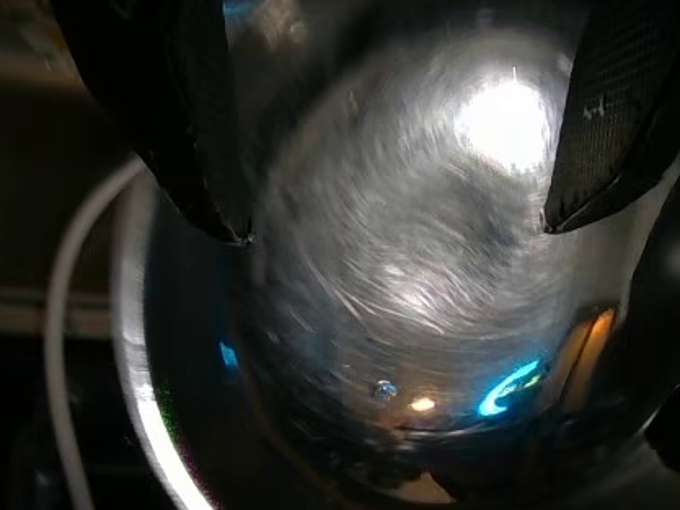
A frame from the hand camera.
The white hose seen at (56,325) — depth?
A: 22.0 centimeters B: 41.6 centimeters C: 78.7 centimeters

B

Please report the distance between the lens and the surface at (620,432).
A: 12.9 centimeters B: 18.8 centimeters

B

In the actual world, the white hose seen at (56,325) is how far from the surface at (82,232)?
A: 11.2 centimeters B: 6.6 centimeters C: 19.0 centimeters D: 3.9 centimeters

B

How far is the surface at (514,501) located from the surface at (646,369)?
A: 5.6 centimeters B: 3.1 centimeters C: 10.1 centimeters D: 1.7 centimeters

A

